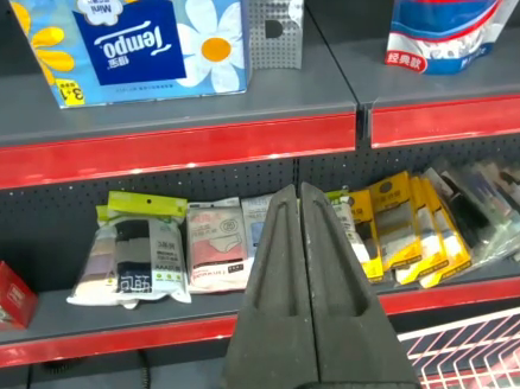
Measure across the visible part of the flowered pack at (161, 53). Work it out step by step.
Physical size ≈ 20.5 cm
Endpoints: (35, 53), (247, 53)
Size in pixels = 247 − 35 = 212 px
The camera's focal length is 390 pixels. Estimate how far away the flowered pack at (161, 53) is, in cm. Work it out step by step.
Depth = focal length × physical size ÷ size in pixels = 390 × 20.5 ÷ 212 = 37.7 cm
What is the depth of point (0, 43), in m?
0.509
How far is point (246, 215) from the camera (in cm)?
80.4
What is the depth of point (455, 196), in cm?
84.9
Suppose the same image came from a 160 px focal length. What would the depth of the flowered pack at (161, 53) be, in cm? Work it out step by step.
Depth = focal length × physical size ÷ size in pixels = 160 × 20.5 ÷ 212 = 15.5 cm
